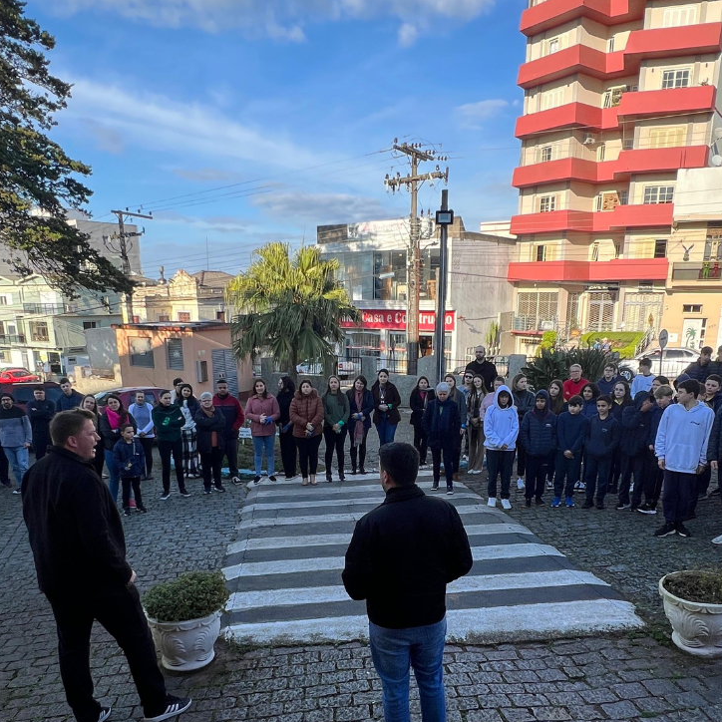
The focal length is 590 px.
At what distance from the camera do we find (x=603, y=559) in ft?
22.0

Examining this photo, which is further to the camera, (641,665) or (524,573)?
(524,573)

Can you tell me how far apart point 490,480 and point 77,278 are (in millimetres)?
14691

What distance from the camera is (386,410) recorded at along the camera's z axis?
10435 mm

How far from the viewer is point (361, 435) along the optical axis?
10.7 metres

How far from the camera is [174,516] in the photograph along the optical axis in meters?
8.42

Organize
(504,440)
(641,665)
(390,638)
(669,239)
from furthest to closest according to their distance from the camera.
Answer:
(669,239) → (504,440) → (641,665) → (390,638)

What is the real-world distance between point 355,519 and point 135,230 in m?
41.0

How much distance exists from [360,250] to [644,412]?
33.7 m

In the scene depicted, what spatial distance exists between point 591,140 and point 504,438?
3832 cm

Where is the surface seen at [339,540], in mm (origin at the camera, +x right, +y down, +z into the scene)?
(-287, 2274, 7265)

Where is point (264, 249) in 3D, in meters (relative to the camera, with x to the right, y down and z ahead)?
(-3.97, -4.42, 23.82)

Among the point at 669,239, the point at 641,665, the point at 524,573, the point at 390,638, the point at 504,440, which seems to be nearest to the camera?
the point at 390,638

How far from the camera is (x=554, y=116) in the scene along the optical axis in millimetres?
40932

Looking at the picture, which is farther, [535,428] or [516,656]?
[535,428]

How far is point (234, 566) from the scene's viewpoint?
6400 mm

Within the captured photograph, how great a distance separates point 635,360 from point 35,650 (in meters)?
27.3

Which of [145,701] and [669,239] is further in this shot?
[669,239]

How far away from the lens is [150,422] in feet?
35.0

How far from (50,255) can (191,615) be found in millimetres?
16187

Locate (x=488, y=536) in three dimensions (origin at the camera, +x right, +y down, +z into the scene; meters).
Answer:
(1.58, 2.24, 7.50)

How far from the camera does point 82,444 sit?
341 cm

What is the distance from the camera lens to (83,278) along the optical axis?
58.4 ft
